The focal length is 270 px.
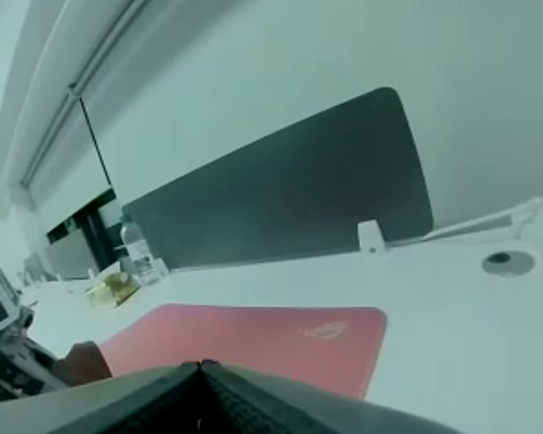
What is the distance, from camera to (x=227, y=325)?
39.0 centimetres

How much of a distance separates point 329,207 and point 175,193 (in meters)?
0.38

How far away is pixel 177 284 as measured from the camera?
0.66 metres

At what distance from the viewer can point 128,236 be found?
0.72 meters

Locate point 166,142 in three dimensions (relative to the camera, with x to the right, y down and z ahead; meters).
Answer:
(-0.409, -0.302, 1.018)

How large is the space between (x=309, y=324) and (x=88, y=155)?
157.0cm

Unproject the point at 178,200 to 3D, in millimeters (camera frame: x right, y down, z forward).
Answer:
(-231, -42, 664)

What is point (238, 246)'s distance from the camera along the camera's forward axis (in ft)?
2.05

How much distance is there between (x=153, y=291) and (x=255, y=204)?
0.36 metres

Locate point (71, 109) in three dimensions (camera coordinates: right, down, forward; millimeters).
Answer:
(-1150, -662, 1295)

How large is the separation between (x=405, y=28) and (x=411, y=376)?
69.8cm

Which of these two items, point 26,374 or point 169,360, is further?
point 169,360

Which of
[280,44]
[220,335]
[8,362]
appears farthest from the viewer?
[280,44]

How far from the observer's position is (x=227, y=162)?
56.1 cm

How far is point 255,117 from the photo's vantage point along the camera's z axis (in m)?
0.82

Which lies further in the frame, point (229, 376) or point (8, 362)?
point (8, 362)

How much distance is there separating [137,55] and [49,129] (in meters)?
1.13

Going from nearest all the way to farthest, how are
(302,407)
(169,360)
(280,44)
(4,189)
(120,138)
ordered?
(302,407)
(169,360)
(280,44)
(120,138)
(4,189)

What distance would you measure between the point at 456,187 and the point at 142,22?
1.20 meters

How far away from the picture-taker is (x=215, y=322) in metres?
0.41

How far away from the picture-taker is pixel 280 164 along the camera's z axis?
51.3cm

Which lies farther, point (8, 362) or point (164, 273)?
point (164, 273)

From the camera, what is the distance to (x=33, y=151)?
5.534 ft
